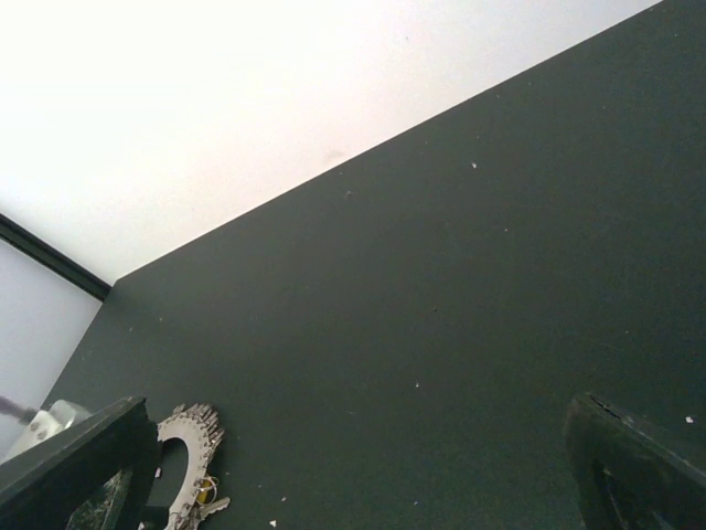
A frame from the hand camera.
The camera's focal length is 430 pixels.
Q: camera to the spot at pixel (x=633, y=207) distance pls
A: 0.317 m from the camera.
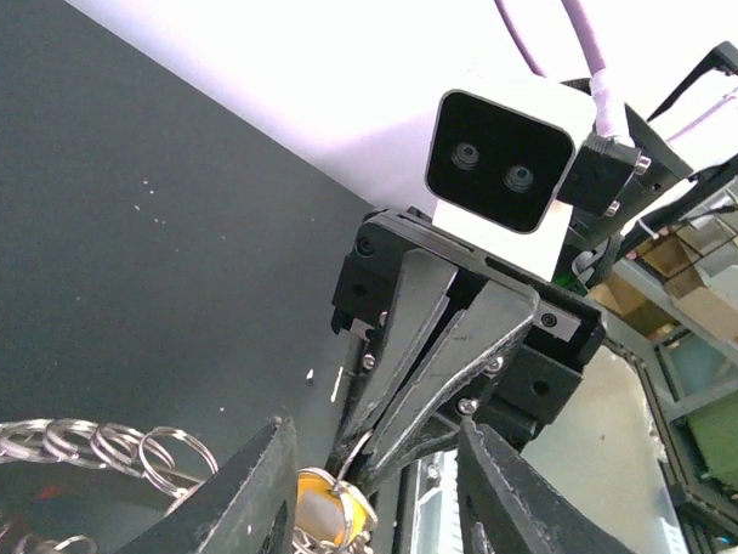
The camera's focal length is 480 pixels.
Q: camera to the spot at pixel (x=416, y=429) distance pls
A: 0.132 m from the camera.
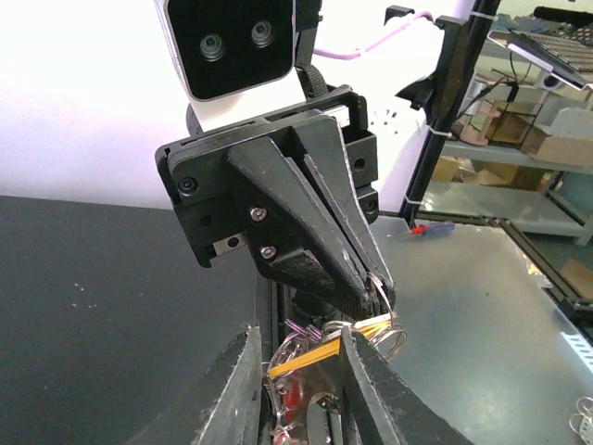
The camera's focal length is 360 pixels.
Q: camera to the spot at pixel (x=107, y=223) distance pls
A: 0.656 m from the camera.
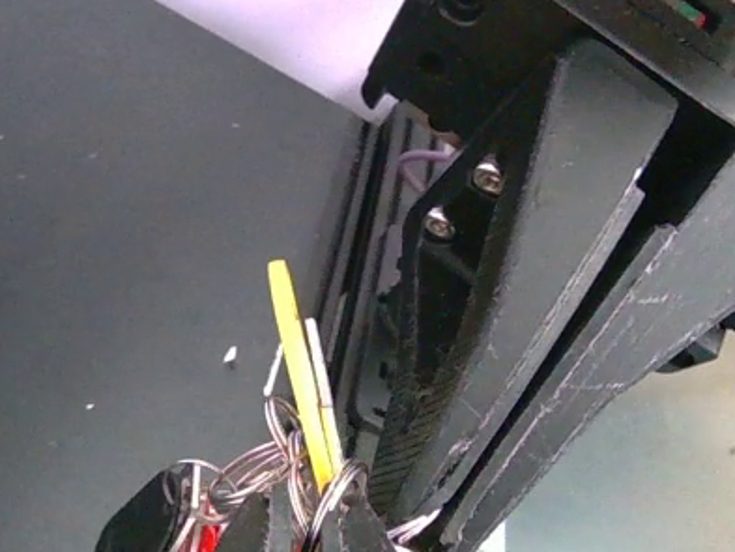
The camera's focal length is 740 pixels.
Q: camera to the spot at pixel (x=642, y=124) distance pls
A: 0.114 m from the camera.
